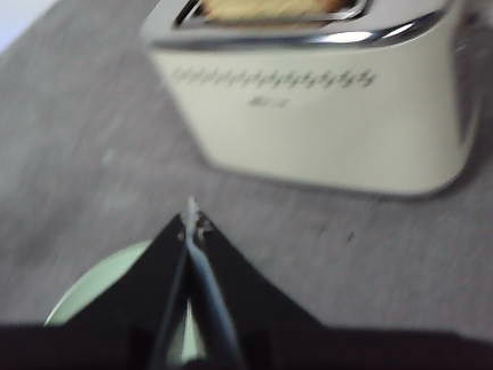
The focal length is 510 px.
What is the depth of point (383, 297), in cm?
38.7
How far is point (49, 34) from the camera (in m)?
0.98
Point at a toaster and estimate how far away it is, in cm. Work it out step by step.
Pixel: (350, 99)
Endpoints: (160, 76), (469, 57)
Apparent size = sqrt((469 - 160)^2 + (76 - 57)^2) = 310 px
Physical size ≈ 24.2 cm
Depth = focal length * physical size / apparent size = 510 * 24.2 / 310 = 39.8 cm
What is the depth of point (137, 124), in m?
0.66
